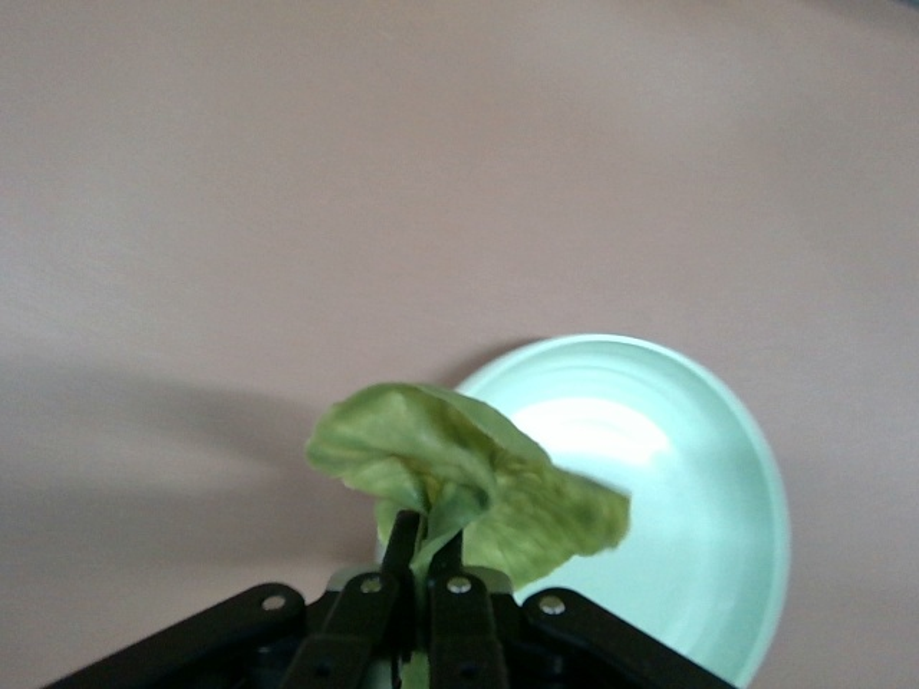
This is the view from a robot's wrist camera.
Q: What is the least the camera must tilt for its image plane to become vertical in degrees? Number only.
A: 78
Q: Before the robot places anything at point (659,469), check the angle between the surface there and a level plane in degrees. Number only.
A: 3
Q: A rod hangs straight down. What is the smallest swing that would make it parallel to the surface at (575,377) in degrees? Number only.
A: 70
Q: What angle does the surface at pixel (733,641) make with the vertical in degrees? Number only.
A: 63
